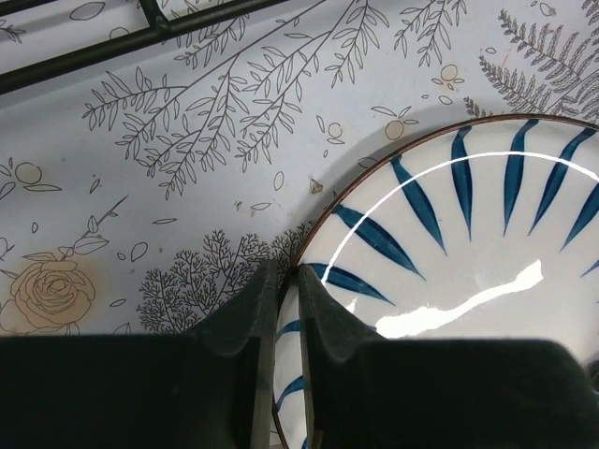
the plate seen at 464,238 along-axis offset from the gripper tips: 22 millimetres
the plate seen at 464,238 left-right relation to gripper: right
